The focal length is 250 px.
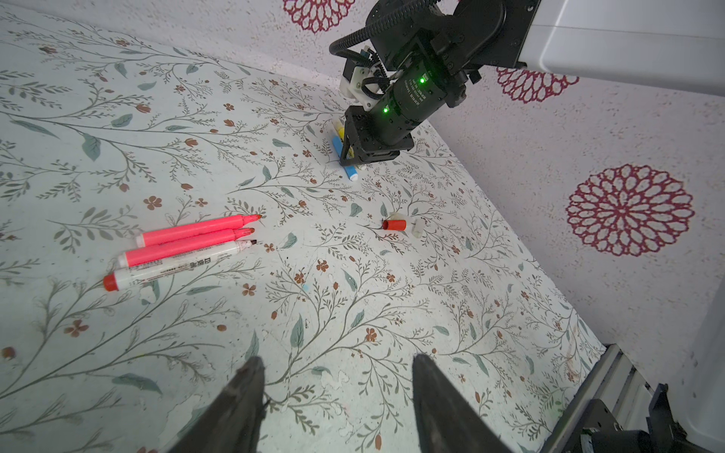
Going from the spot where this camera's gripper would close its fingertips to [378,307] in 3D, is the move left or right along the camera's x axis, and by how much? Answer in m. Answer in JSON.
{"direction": "right", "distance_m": 0.047}

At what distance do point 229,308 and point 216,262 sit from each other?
0.159 ft

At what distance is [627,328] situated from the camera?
0.516 meters

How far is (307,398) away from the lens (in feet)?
0.768

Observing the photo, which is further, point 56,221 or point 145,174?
point 145,174

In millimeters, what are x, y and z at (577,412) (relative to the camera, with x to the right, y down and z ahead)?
(346, 258, 372)

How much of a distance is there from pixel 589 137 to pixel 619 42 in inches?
18.85

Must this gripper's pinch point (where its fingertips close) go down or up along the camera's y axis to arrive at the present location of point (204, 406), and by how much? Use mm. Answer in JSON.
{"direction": "down", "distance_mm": 84}

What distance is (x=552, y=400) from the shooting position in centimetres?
36.6

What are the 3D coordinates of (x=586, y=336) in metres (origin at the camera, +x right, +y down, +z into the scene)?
(0.483, 0.209, 0.500)

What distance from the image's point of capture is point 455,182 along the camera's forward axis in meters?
0.633

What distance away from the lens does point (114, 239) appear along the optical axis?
0.237 m

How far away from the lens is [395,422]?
256 millimetres

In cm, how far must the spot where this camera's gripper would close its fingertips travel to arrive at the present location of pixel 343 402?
18.8

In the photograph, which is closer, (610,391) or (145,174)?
(145,174)

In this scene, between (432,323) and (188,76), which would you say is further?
(188,76)

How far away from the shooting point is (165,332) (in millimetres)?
216

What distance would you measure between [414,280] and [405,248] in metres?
0.054

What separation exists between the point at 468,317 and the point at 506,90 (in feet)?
1.912

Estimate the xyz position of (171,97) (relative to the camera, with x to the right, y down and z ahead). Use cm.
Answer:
(-24.8, -17.3, 37.3)

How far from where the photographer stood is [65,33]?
353 millimetres

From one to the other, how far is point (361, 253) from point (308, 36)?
1.575 feet

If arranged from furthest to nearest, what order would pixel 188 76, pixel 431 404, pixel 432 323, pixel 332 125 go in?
pixel 332 125 > pixel 188 76 > pixel 432 323 > pixel 431 404

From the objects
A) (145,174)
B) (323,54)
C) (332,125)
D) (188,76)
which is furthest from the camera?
(323,54)

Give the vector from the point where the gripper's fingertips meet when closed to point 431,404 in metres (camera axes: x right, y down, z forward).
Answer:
(0.028, 0.000, -0.018)

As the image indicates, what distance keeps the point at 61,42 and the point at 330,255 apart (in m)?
0.449

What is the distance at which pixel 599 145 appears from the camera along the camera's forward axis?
52.7 centimetres
